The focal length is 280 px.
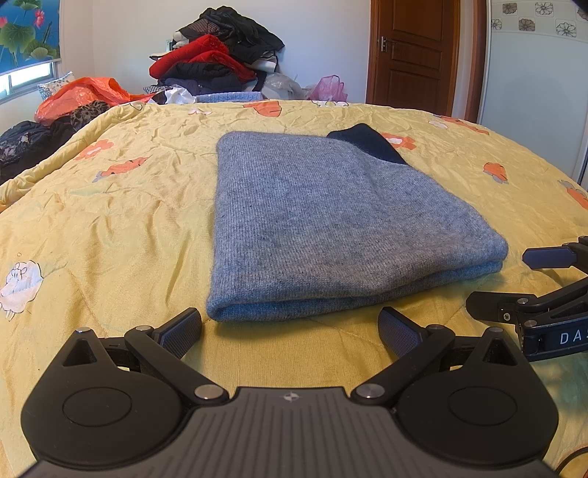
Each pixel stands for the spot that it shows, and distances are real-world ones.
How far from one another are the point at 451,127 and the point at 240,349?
2.461 feet

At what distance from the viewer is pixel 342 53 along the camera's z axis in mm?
1903

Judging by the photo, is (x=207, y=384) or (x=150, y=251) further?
(x=150, y=251)

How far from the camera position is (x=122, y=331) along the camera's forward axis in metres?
0.134

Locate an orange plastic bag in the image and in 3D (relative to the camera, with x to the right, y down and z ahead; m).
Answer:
[81, 96], at (-0.725, -0.516, 0.643)

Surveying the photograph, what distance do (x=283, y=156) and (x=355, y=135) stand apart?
12.4 cm

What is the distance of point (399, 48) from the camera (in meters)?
1.796

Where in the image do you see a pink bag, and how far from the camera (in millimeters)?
(329, 88), 1842 millimeters

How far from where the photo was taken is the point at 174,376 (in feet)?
0.213

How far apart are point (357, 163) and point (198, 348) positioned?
0.191m

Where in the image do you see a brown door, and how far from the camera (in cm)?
[415,52], 180.3 cm

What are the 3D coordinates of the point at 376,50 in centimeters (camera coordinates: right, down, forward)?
(73.9, -164.9, 182.1)

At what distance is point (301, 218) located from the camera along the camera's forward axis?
0.587ft

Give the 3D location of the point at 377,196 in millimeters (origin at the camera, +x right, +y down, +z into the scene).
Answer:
(70, -38, 206)

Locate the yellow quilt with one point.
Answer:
(110, 221)

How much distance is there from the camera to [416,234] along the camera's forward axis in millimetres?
175

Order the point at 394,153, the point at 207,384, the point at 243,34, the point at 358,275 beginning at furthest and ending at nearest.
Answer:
the point at 243,34 → the point at 394,153 → the point at 358,275 → the point at 207,384

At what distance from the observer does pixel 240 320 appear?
14.8cm

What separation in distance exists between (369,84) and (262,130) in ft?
6.940

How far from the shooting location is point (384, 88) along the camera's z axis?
6.683ft

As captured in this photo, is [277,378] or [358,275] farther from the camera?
[358,275]

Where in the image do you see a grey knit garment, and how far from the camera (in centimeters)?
(331, 221), 18.0 centimeters
